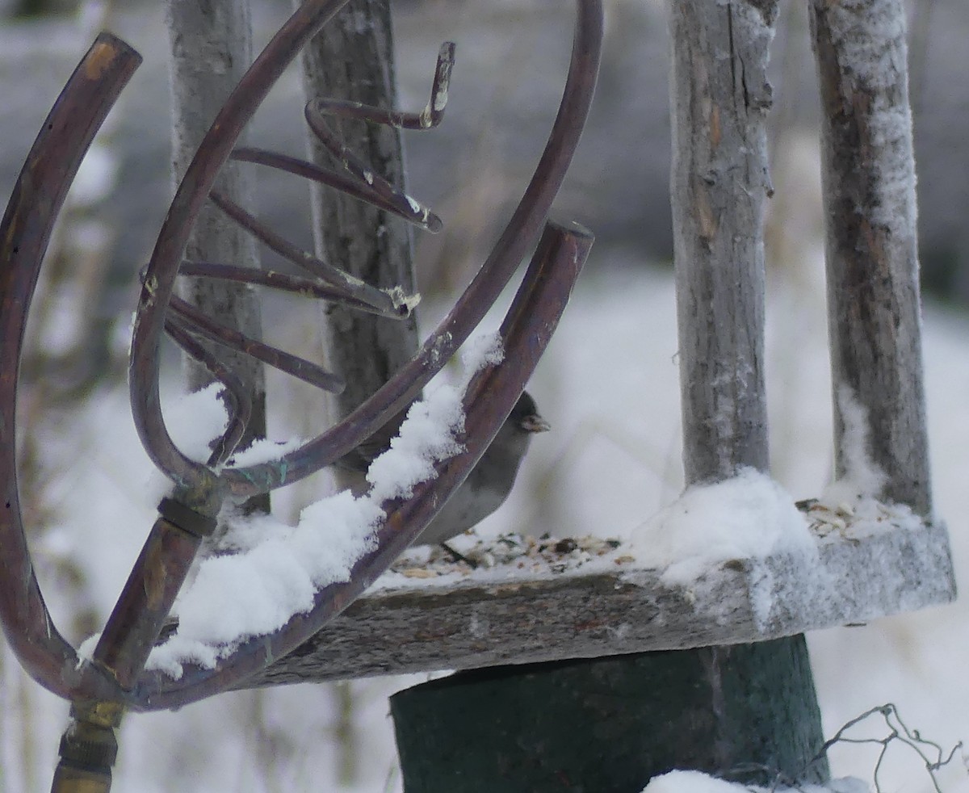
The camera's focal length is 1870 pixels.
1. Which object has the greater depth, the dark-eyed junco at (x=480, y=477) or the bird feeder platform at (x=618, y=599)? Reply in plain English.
Of the dark-eyed junco at (x=480, y=477) and the bird feeder platform at (x=618, y=599), the one with the larger depth is the dark-eyed junco.
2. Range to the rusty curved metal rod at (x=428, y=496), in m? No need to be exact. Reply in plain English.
Relative to the camera, the rusty curved metal rod at (x=428, y=496) sits at a depth of 0.84 meters.
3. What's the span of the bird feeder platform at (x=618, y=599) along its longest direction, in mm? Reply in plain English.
Tip to tip, the bird feeder platform at (x=618, y=599) measures about 373 millimeters.
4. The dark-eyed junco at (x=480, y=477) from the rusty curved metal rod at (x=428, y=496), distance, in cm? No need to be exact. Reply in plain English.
distance from the dark-eyed junco at (x=480, y=477) to the rusty curved metal rod at (x=428, y=496) is roughly 42 centimeters
